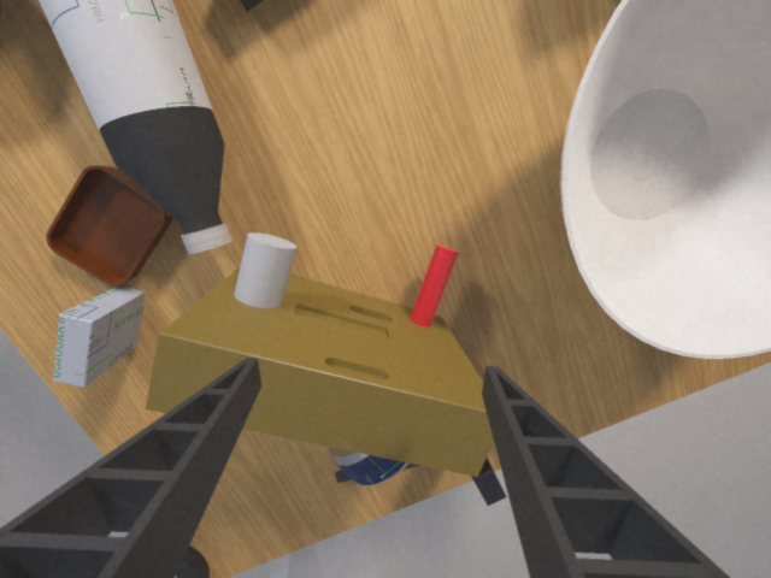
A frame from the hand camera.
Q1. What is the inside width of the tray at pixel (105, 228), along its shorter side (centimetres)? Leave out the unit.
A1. 5.6

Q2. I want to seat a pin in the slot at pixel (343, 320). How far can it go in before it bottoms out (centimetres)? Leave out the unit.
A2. 0.3

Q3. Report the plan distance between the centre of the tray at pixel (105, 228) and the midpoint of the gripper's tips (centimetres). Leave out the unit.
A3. 18.7

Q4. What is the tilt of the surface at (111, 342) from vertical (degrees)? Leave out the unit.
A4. 0

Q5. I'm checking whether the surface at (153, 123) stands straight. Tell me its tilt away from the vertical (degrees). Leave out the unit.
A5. 74

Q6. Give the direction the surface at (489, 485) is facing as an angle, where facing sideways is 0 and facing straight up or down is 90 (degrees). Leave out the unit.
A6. 90

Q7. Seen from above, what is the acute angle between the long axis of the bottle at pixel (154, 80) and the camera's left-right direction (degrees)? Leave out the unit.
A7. 75

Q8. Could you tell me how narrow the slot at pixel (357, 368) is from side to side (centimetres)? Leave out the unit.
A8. 1.1

